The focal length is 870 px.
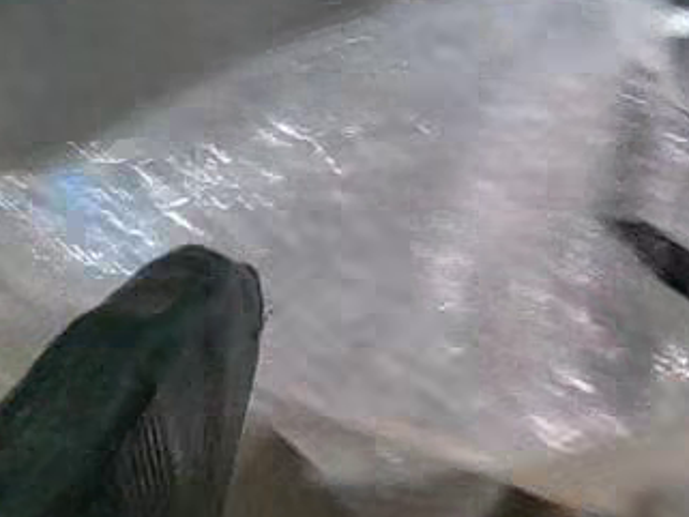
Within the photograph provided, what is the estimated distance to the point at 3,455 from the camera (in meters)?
0.065

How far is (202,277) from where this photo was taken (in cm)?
9.1

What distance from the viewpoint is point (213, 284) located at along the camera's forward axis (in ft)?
0.298

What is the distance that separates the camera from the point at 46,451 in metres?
0.065

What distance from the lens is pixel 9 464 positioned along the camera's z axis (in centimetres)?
6.4

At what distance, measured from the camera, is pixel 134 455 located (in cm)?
6.9

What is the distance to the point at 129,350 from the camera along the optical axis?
7.4cm

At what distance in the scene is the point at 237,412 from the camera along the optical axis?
100 mm

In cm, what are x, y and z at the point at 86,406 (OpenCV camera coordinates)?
(-1.9, 1.1, 6.8)

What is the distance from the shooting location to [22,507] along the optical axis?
0.061 metres
